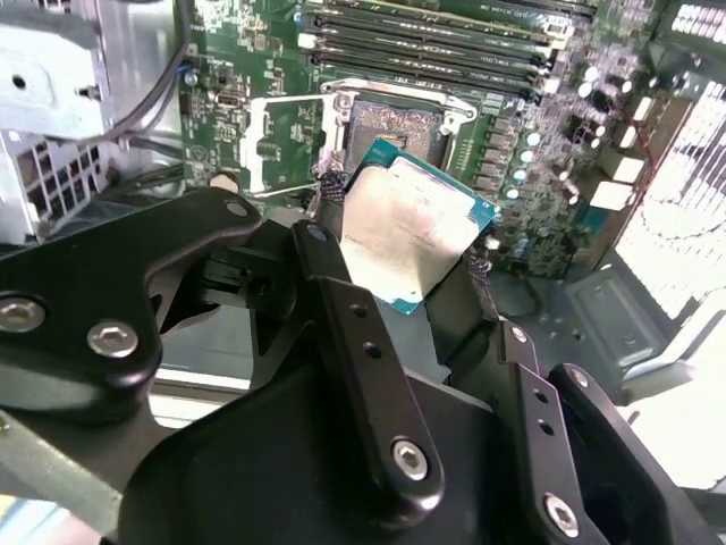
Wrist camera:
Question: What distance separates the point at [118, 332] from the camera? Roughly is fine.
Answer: Roughly 0.06 m.

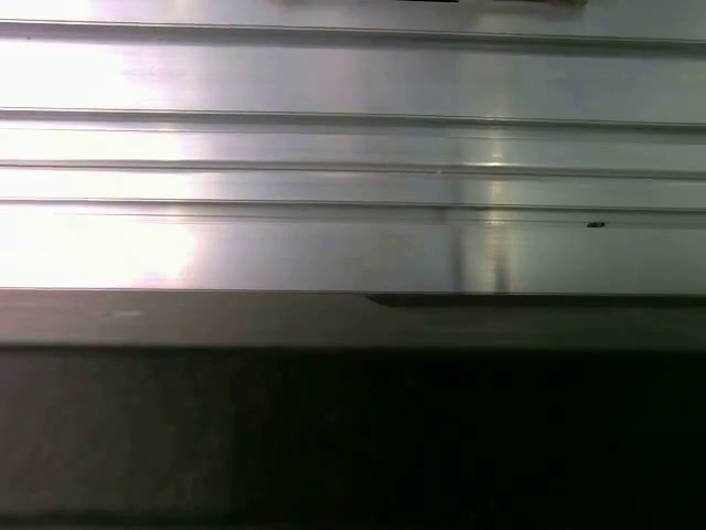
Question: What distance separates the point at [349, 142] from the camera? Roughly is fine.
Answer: Roughly 0.20 m.

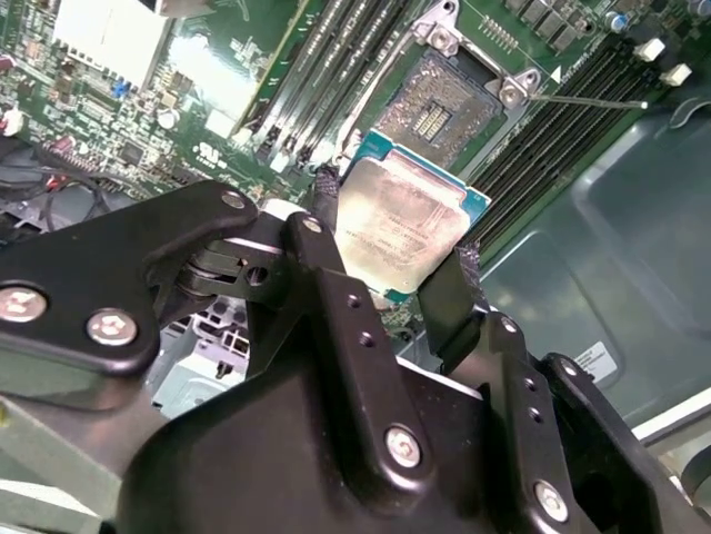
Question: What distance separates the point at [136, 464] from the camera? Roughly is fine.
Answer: Roughly 0.06 m.

